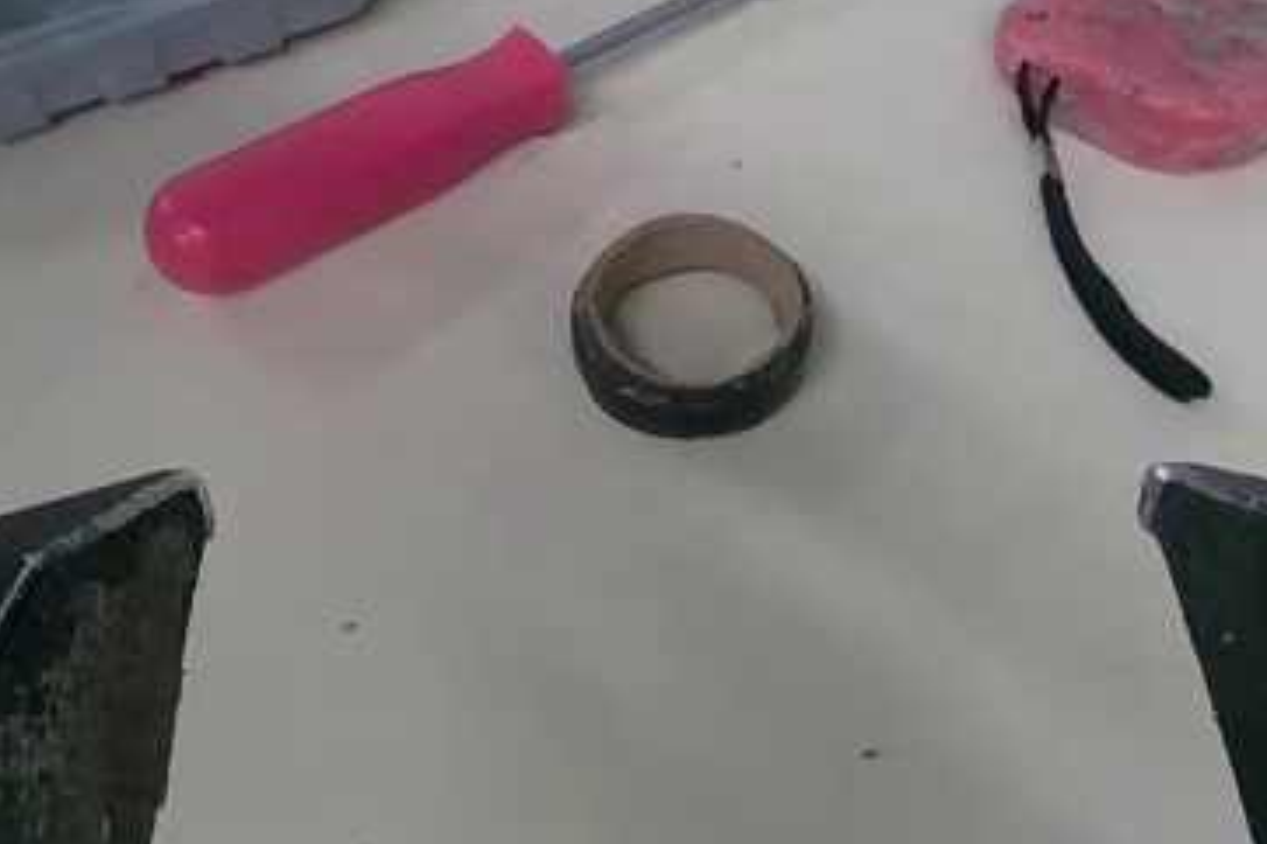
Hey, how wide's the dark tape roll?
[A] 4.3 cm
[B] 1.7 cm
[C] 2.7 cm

[A] 4.3 cm

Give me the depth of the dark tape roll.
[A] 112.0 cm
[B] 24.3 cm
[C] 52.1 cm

[B] 24.3 cm

